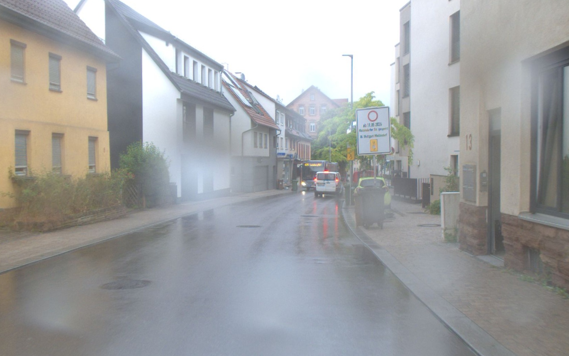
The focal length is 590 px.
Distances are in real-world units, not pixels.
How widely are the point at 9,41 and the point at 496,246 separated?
45.1 feet

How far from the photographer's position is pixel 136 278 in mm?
8993

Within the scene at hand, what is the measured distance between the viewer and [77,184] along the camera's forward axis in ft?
62.0

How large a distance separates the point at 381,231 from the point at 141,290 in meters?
10.1

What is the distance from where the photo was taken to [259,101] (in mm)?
62301

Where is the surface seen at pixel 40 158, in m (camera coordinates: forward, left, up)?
(17.94, 7.46, 0.56)

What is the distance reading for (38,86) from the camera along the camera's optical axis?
18020 mm

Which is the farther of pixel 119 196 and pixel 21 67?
pixel 119 196

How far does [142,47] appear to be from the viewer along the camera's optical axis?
1240 inches

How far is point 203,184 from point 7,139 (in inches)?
791

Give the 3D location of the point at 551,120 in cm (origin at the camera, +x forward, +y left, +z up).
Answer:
(910, -407, 84)

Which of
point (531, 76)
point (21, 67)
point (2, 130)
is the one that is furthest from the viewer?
point (21, 67)

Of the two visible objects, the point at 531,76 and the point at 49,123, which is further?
the point at 49,123

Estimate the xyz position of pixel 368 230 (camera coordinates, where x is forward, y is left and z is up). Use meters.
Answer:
(17.38, -2.45, -1.46)

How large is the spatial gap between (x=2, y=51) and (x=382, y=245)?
11.3 meters

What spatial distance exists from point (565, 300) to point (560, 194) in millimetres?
2938

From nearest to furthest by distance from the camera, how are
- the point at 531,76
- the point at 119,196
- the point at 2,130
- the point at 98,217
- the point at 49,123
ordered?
the point at 531,76
the point at 2,130
the point at 49,123
the point at 98,217
the point at 119,196

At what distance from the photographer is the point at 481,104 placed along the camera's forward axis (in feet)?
36.8

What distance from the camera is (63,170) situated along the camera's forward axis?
19.5 metres

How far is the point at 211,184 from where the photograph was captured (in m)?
38.2

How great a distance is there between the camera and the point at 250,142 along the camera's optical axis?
5033cm

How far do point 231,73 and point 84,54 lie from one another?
136 feet

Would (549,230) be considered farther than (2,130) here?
No
